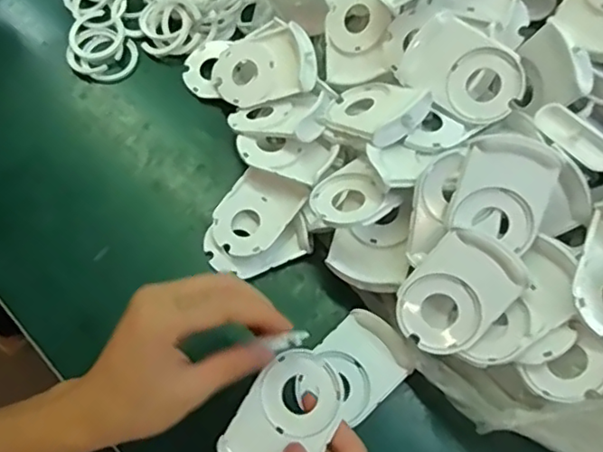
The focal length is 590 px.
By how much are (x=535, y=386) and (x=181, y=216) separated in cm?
28.2

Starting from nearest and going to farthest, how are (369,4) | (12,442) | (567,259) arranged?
(12,442), (567,259), (369,4)

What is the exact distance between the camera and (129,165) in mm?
489

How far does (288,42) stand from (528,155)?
0.706ft

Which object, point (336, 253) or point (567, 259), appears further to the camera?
point (336, 253)

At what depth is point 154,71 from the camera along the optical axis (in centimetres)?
53.2

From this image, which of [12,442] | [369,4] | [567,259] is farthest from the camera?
[369,4]

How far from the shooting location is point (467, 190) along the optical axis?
389 millimetres

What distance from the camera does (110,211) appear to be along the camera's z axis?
18.58 inches

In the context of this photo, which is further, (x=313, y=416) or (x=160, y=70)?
(x=160, y=70)

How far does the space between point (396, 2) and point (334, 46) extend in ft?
0.240

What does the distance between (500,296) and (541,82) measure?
0.524 feet

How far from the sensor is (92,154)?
49.2cm

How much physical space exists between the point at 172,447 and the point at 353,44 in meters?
0.350

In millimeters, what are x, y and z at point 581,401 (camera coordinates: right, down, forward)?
(163, 102, 360)

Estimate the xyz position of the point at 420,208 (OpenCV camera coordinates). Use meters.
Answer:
(0.079, -0.012, 0.399)

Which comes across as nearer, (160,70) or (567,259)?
(567,259)

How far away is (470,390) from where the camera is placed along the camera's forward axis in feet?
1.306

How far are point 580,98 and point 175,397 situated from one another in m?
0.336

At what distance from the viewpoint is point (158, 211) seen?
476mm

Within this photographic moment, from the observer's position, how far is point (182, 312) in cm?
32.5

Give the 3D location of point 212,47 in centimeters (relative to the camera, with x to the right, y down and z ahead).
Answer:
(-8.1, -16.4, 53.3)

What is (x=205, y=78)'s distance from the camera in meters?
0.522
